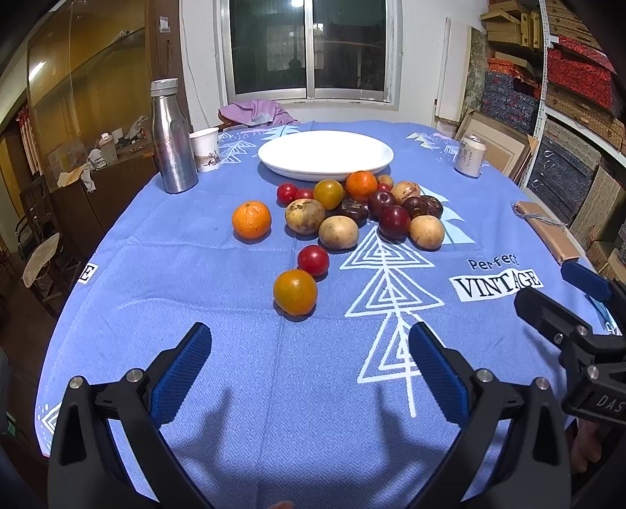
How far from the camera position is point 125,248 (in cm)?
26.7

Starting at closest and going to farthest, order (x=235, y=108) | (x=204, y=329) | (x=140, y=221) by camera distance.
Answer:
(x=204, y=329)
(x=140, y=221)
(x=235, y=108)

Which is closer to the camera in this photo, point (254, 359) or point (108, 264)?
point (254, 359)

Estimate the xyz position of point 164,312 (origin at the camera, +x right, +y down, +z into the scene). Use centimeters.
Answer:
(-14.1, 5.3, 19.9)

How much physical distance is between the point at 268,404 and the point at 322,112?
1595 mm

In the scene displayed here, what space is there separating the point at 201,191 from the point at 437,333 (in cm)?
40.3

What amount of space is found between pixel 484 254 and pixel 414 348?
24.1 centimetres

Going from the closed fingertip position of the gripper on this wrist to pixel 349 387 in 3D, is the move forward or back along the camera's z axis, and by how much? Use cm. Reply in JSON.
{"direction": "forward", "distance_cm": 2.3}

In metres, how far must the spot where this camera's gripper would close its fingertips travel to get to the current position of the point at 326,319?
0.07

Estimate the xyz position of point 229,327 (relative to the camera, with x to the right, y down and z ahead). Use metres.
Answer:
(-0.068, 0.059, 0.192)

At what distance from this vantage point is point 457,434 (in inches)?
4.52

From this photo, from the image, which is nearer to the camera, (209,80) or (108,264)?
(108,264)

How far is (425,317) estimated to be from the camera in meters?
0.19

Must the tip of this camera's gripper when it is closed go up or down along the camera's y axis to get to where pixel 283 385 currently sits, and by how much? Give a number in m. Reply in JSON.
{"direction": "down", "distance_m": 0.058}

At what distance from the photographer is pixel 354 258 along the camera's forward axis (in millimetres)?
257

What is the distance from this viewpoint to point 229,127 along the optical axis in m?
1.17

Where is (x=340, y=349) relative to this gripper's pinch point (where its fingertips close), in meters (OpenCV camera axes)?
(0.025, 0.037, 0.047)

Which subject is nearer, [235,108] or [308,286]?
[308,286]

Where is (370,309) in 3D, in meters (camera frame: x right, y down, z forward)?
(0.054, 0.046, 0.204)

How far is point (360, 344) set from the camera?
180 mm

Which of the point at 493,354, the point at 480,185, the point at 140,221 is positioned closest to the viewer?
the point at 493,354

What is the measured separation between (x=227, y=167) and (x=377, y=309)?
1.350 ft

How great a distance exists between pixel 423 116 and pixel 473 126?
1.201ft

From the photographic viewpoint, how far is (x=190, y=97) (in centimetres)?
115.4

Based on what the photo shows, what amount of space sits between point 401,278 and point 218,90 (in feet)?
5.16

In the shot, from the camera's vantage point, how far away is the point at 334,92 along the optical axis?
133.1 cm

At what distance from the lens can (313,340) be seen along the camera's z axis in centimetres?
18.5
